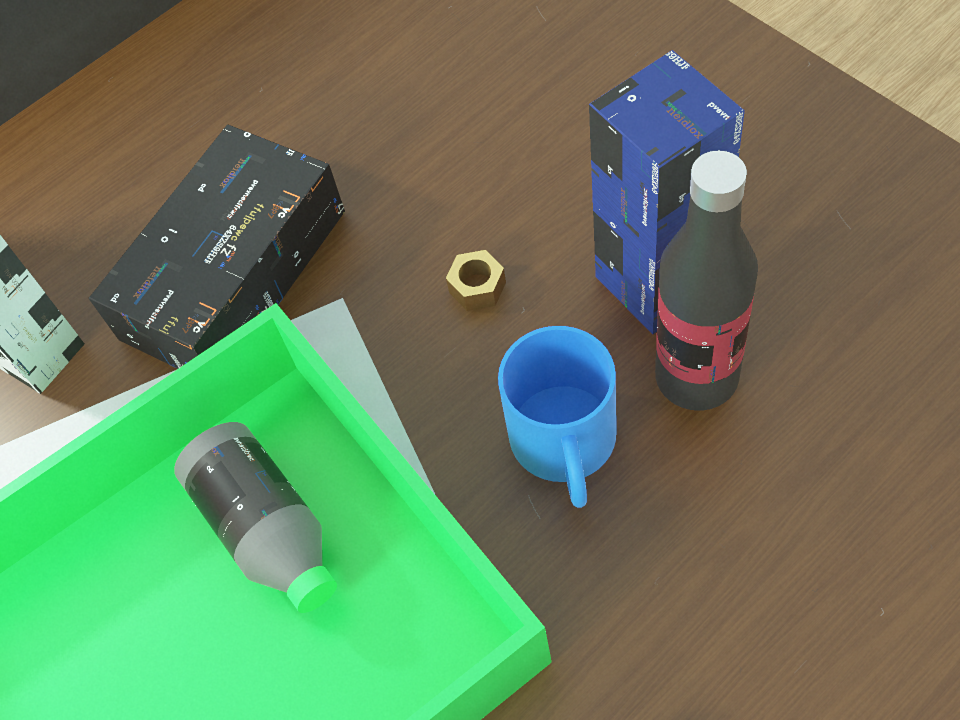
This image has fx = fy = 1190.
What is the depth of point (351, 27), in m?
1.068
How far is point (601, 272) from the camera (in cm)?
89.3
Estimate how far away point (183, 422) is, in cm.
85.0
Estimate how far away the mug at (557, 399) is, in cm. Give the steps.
Physical size ~ 10.9 cm
Opposite edges: (557, 326), (557, 481)
Size in pixels = 481 - 326 = 155 px
Depth = focal length * physical size / size in pixels = 1190 * 10.9 / 155 = 83.7 cm
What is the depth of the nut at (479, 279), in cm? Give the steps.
Physical size ~ 4.3 cm
Opposite edges: (448, 285), (504, 275)
Size in pixels = sqrt((504 - 448)**2 + (285 - 275)**2) = 57 px
Depth = focal length * physical size / size in pixels = 1190 * 4.3 / 57 = 89.8 cm
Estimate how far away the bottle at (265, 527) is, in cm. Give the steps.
Physical size ~ 14.1 cm
Opposite edges: (197, 436), (322, 603)
Size in pixels = sqrt((322 - 197)**2 + (603 - 436)**2) = 209 px
Depth = focal length * physical size / size in pixels = 1190 * 14.1 / 209 = 80.3 cm
